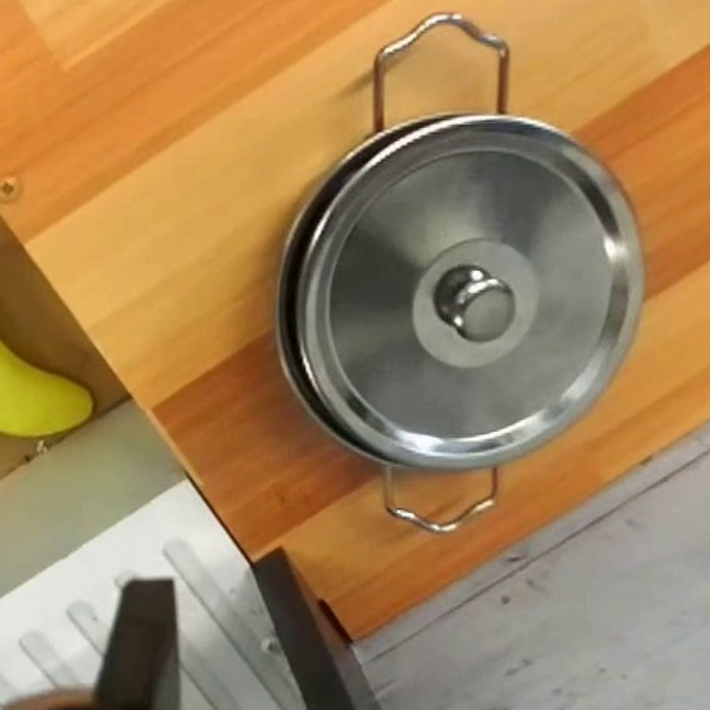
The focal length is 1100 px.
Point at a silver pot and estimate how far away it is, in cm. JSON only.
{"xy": [464, 254], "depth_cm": 28.4}
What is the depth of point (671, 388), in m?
0.355
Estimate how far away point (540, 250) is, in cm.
28.3
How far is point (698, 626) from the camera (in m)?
0.297
